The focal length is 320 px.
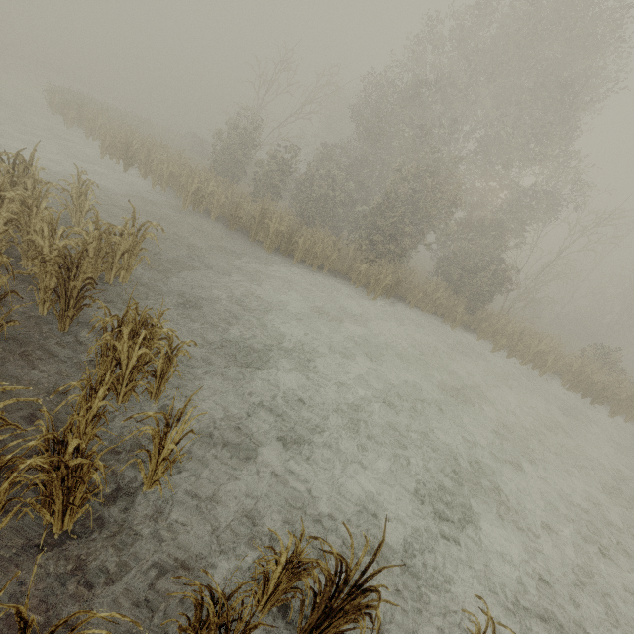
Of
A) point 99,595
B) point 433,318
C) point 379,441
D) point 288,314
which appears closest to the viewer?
point 99,595

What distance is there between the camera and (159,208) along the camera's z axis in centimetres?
1431

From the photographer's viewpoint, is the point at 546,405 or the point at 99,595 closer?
the point at 99,595

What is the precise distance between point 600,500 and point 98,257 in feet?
45.6

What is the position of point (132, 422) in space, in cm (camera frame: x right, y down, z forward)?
(-270, 154, 464)

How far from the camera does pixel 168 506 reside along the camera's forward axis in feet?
12.8

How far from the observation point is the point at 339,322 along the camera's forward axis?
11648 mm

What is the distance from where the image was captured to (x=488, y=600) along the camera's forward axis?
4664 mm

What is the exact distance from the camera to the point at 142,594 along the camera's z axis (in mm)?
3109

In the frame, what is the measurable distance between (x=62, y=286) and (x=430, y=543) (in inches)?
285

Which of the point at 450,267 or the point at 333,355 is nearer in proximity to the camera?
the point at 333,355

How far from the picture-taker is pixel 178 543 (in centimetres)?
361

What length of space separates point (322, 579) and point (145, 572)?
206cm

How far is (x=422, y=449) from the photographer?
7180 millimetres

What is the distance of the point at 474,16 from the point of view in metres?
17.5

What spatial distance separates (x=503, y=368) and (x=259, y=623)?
54.4 feet

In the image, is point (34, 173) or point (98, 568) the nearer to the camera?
point (98, 568)

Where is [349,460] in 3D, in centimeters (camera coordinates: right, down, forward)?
(60, 267, 590)

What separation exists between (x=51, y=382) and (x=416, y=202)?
17397 millimetres

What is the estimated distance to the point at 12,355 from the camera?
4734 mm

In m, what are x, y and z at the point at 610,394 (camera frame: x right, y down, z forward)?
(14.53, 3.85, 15.68)

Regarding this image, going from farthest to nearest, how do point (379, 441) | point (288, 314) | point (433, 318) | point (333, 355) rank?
point (433, 318) → point (288, 314) → point (333, 355) → point (379, 441)
